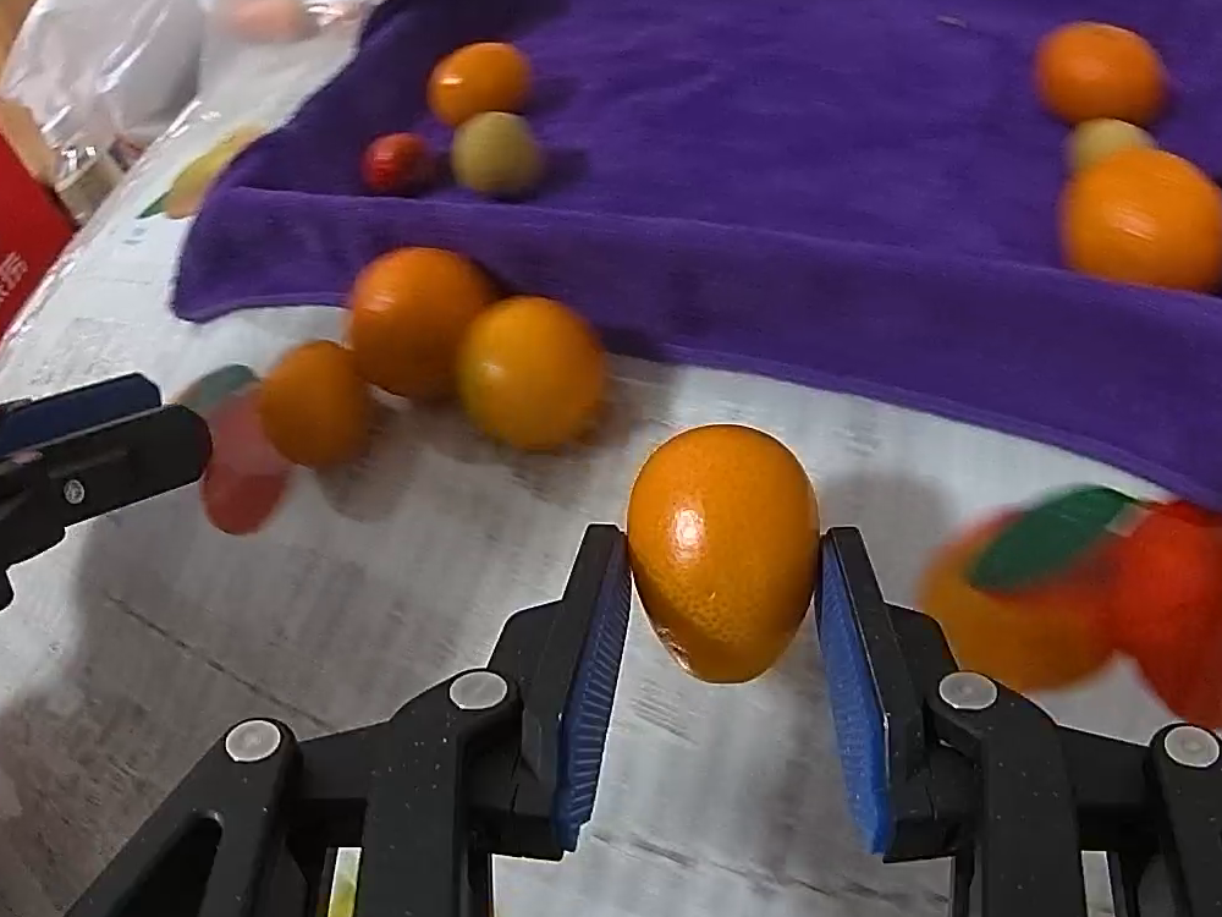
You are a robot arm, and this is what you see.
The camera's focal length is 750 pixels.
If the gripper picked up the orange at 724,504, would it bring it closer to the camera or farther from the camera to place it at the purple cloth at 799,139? farther
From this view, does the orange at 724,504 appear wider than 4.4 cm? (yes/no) no
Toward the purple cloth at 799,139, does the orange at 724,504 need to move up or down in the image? up
